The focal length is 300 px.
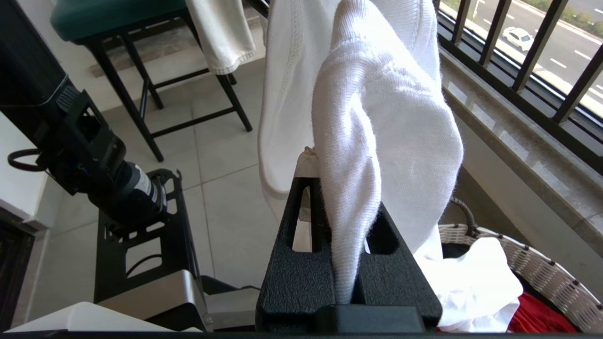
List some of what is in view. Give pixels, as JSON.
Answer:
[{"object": "laundry basket", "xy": [532, 268]}]

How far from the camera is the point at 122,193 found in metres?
0.494
